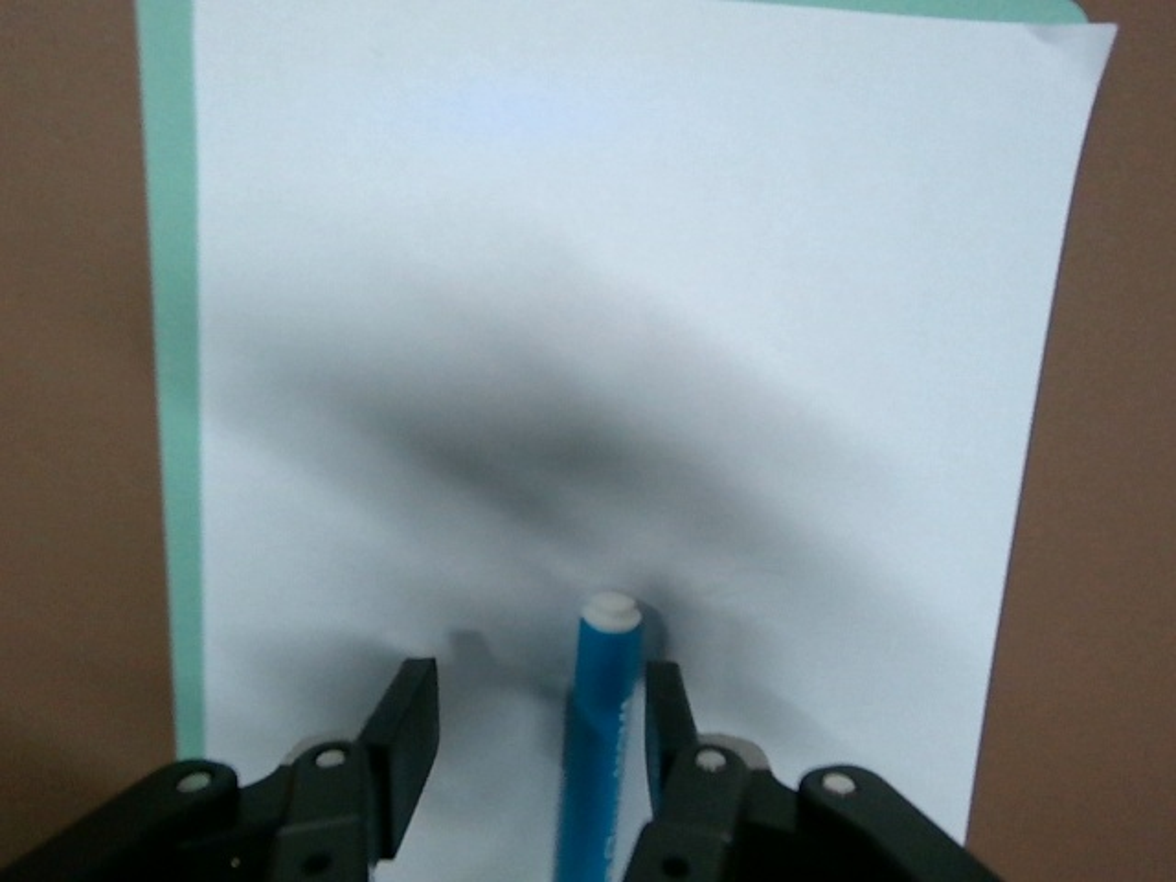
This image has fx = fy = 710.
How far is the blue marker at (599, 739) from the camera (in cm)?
18.0
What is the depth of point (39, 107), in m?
0.17
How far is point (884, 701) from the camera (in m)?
0.19
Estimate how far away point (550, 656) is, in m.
0.19
